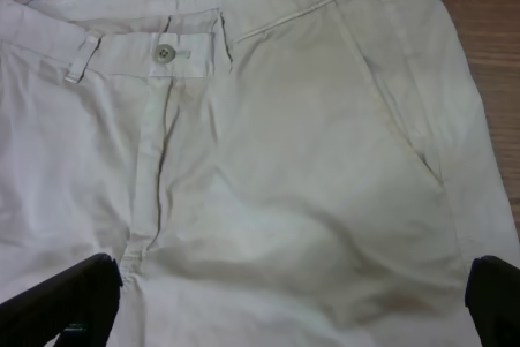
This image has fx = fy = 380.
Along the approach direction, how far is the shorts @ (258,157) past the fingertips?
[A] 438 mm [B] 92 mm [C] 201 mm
C
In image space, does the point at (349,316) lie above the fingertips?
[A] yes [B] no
B
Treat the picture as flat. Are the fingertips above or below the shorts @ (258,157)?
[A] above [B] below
B
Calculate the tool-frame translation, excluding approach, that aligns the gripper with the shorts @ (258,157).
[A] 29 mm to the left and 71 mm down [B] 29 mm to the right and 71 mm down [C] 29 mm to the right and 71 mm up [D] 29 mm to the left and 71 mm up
A
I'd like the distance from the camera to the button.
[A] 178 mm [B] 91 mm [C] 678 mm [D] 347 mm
D
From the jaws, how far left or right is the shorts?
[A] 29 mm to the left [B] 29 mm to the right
A
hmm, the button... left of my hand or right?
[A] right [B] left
B
